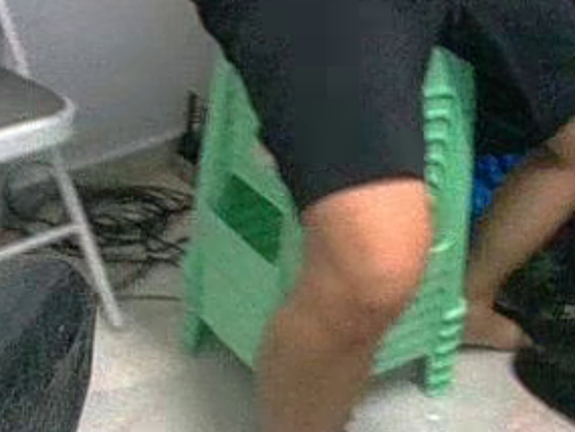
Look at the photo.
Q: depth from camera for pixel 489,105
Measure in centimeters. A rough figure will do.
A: 106 cm from the camera.
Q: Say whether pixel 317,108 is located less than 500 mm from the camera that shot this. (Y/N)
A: N
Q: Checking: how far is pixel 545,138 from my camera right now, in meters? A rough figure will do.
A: Approximately 1.05 m.
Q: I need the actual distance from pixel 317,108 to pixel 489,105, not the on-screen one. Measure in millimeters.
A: Just about 355 mm.
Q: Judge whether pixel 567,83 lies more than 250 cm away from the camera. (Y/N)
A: N
